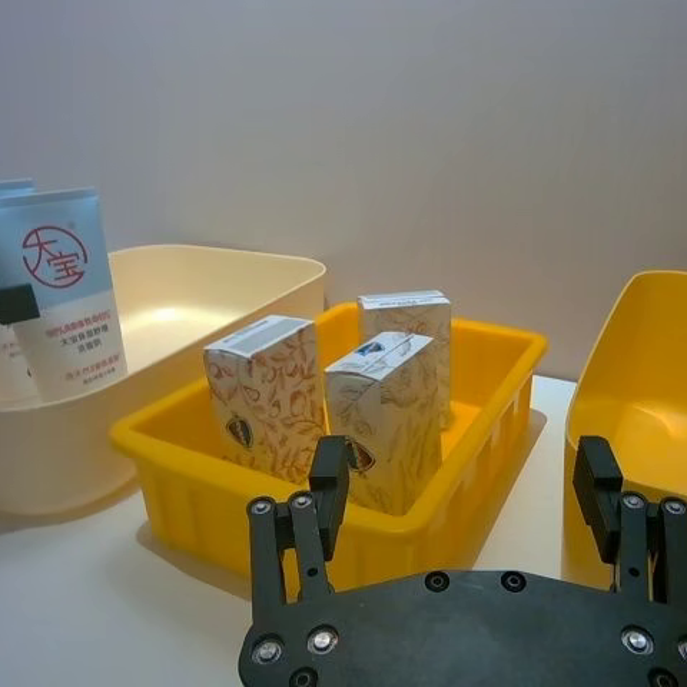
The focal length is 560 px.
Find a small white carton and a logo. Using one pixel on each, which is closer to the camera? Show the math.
Small white carton: at (379, 387), depth ≈ 27.5 cm
Logo: at (56, 256), depth ≈ 33.6 cm
Depths: 27.5 < 33.6
Closer to the camera: small white carton
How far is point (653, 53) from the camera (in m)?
0.404
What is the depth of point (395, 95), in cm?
48.6
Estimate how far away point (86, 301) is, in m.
0.359
